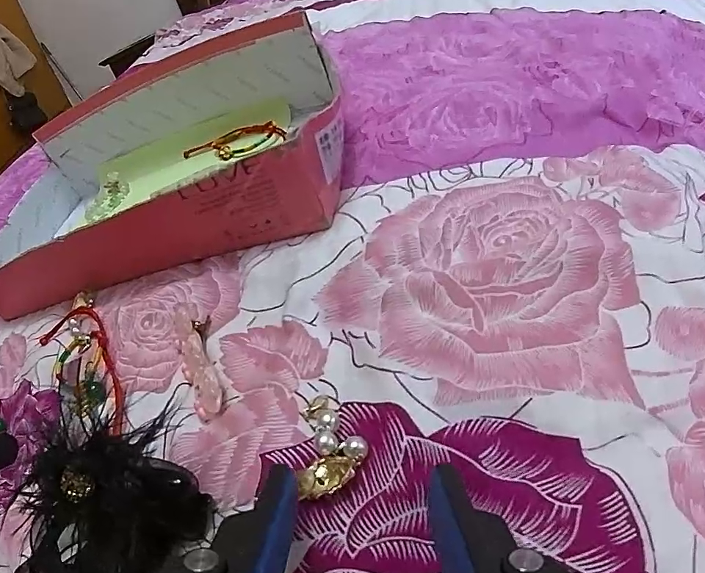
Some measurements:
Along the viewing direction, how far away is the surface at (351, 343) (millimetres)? 165 mm.
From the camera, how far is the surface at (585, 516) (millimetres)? 96 mm.
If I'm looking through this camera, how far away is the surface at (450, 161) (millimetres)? 237 mm.
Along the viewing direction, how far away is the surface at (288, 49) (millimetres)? 295 mm.
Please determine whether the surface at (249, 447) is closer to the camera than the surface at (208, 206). Yep.
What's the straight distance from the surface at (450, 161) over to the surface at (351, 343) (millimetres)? 127 mm.
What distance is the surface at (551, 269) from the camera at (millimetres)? 164 mm.
